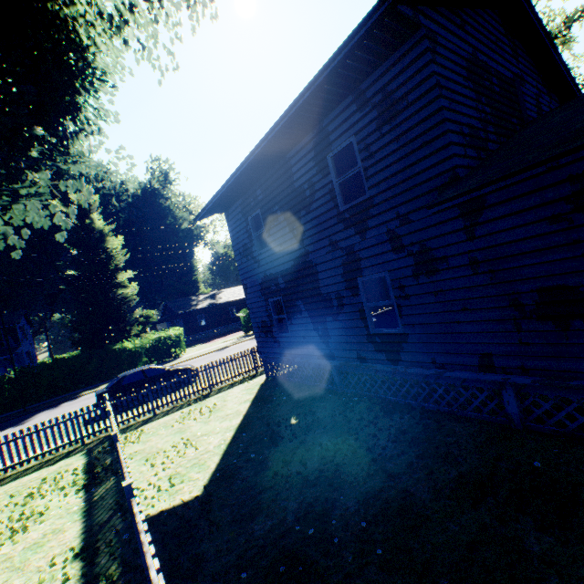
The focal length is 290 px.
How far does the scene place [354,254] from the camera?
8062 mm

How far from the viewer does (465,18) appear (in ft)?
22.8

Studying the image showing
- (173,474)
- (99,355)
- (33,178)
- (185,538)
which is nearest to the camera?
(185,538)

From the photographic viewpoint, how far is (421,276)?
664 cm

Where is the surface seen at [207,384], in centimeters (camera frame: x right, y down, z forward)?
(-427, 469, 1479)

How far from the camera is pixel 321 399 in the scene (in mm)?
9539

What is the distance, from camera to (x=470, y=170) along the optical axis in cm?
592

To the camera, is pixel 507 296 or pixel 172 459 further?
pixel 172 459

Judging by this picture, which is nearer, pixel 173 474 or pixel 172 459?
pixel 173 474

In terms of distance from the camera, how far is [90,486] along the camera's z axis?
7.57m

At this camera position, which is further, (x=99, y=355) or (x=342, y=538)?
(x=99, y=355)

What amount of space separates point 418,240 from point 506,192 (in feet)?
5.92

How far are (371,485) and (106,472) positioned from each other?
7.30 meters

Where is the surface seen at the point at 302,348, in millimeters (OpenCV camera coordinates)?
(394, 2108, 10969)

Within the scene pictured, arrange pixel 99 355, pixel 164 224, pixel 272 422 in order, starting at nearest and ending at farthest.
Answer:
pixel 272 422, pixel 99 355, pixel 164 224

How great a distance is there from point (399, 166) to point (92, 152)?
13.4 meters

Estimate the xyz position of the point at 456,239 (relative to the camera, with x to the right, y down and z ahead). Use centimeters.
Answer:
(332, -106, 588)

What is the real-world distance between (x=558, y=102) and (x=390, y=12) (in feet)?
36.7

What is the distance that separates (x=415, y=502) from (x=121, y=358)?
89.3 feet

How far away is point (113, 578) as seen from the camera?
448 centimetres

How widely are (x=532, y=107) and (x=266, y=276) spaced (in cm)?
1042

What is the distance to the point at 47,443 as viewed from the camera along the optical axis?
1039cm

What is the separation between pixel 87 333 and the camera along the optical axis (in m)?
27.8
